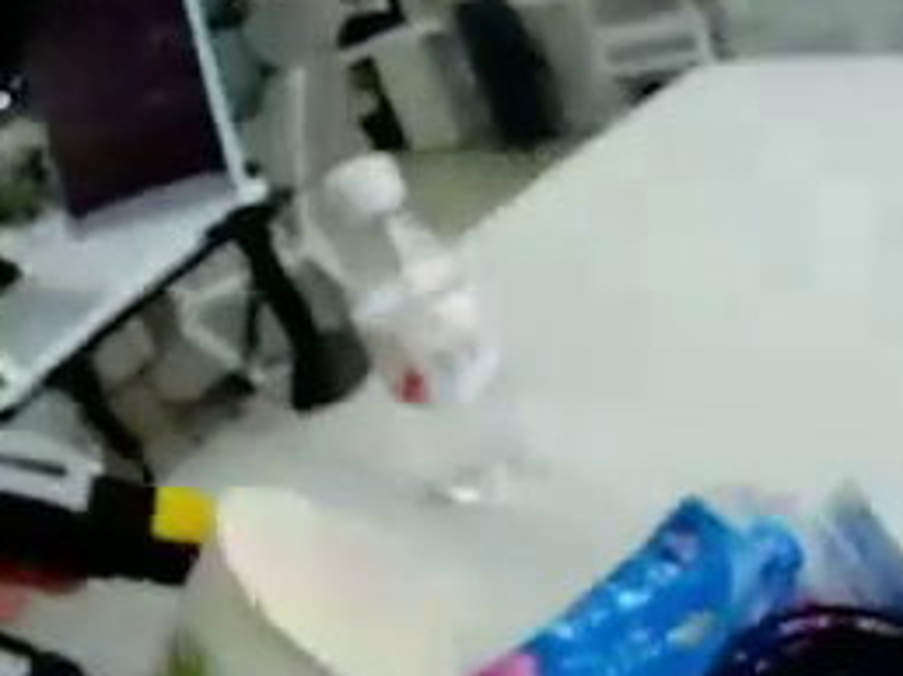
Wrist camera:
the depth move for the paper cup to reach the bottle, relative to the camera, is farther
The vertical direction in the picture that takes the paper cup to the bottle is up.
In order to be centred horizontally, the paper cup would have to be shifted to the right.
